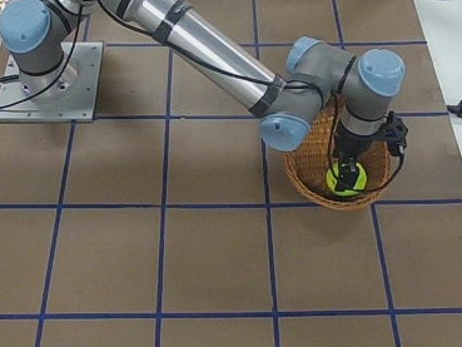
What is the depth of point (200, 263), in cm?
99.9
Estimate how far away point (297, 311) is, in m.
0.95
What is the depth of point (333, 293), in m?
0.96
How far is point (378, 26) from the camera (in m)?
1.33
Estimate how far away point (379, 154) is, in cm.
105.6
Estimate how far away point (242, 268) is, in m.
0.99
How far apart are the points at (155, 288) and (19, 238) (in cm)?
32.9
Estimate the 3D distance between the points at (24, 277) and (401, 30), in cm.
116.6
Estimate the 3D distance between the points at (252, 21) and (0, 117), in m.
0.73
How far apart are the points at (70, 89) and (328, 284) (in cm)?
78.5
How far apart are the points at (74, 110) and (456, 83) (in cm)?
106.7
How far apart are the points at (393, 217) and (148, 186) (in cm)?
56.7
